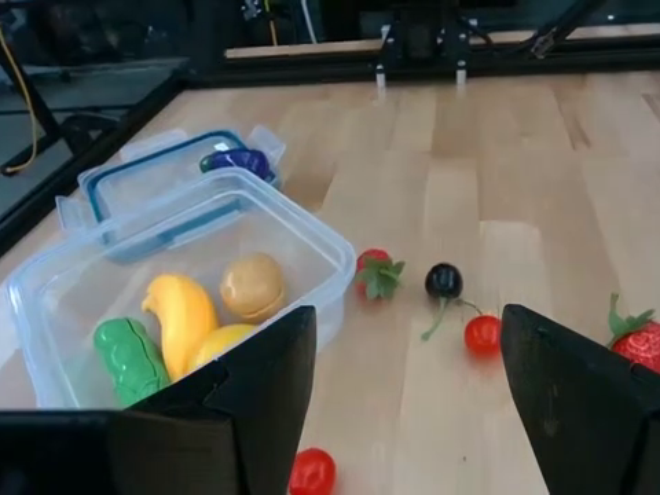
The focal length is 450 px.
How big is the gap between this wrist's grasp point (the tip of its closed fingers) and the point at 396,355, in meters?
0.177

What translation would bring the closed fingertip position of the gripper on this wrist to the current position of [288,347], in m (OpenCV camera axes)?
(-0.028, -0.002, -0.024)

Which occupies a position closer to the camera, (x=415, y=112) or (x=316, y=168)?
(x=316, y=168)

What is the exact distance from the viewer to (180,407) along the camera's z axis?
0.063 metres

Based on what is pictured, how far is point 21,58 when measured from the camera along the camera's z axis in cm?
343.3

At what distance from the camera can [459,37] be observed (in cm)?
58.9

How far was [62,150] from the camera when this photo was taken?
8.229 feet

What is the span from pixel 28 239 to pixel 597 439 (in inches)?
19.58

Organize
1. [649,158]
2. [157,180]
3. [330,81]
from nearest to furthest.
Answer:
[649,158] < [157,180] < [330,81]

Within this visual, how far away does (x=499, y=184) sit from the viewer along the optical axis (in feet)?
1.291

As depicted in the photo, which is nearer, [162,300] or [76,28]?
[162,300]

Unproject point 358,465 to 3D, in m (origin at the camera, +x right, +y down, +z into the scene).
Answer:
(0.015, 0.114, 0.231)

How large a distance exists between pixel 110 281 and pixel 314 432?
0.224 meters

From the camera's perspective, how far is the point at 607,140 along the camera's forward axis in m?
0.420

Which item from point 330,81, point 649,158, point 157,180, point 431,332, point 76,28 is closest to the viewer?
point 431,332

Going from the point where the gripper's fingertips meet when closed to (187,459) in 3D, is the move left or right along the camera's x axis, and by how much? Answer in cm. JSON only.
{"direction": "left", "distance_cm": 3.5}

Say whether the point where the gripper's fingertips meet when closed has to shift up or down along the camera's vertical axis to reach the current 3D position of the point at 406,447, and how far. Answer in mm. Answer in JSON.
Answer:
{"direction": "down", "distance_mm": 86}

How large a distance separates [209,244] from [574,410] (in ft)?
1.152

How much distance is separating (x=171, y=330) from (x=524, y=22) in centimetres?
77.1

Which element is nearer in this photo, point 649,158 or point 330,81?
point 649,158

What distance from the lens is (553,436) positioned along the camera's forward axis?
7.8 cm

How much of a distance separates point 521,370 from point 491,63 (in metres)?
0.567

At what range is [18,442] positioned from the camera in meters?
0.037

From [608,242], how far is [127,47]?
3.838m

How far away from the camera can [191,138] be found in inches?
20.84

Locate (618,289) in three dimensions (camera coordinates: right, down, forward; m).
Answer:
(0.196, 0.029, 0.284)

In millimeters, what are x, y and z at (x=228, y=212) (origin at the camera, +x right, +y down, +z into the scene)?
(-87, -31, 399)
